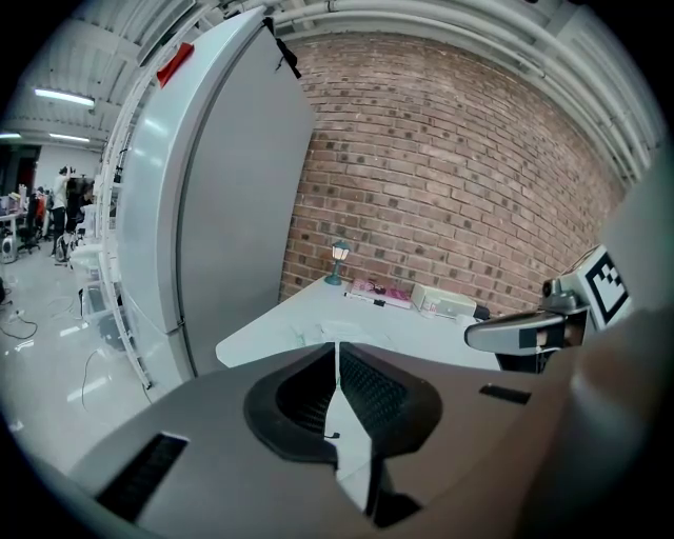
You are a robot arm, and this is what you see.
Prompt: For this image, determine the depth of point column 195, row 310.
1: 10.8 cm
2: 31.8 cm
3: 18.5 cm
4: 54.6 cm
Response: 2

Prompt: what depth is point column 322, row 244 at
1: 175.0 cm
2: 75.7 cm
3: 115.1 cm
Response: 2

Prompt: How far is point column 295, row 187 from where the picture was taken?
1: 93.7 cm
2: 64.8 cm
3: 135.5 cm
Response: 2

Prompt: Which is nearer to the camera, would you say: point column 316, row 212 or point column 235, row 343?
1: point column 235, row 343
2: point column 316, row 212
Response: 1

